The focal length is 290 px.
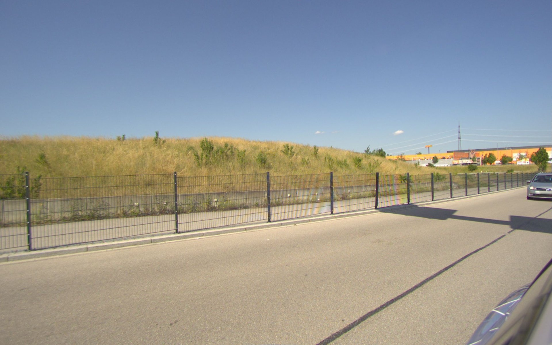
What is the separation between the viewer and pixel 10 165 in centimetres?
1284

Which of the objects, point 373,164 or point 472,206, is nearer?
point 472,206

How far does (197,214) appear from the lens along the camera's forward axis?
1044cm

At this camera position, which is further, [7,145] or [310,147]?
[310,147]

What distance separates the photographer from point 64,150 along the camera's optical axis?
15697 millimetres

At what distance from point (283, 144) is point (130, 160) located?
63.0 feet

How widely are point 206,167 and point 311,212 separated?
986 cm

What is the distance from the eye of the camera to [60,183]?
12.8 m

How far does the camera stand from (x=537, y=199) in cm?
1536

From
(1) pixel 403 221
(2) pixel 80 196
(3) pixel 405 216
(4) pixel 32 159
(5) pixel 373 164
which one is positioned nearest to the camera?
(1) pixel 403 221

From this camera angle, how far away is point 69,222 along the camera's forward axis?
29.0ft

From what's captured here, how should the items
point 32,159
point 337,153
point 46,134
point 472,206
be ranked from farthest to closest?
point 337,153, point 46,134, point 32,159, point 472,206

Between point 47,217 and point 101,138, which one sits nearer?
point 47,217

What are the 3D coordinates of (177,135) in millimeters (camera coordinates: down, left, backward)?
(-3114, 9075, -27360)

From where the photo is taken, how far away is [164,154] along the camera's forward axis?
18.3m

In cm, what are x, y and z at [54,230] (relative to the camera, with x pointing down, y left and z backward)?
(152, 564, -739)

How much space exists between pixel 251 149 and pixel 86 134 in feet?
45.3

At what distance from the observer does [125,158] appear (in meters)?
17.0

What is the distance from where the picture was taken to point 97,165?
48.8 feet

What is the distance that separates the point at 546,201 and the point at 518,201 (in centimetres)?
112

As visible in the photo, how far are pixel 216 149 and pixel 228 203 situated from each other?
9480 mm

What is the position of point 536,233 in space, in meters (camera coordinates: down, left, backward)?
(1.50, -6.37, -6.89)

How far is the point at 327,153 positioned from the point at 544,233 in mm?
24234
